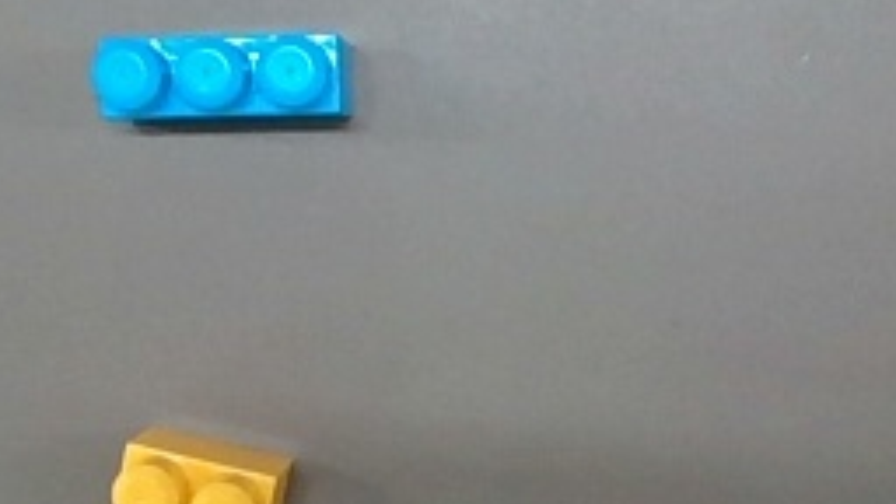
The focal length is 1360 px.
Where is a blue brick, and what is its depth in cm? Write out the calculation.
Position in the image: (285, 75)
Opposite edges: (92, 81), (348, 76)
Apparent span = sqrt((348 - 92)^2 + (81 - 76)^2) = 256 px
Actual span ≈ 9.7 cm
Depth = focal length * actual span / apparent span = 1360 * 9.7 / 256 = 51.5 cm
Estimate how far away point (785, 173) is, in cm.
56.5
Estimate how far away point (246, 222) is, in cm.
57.3
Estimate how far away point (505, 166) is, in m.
0.568
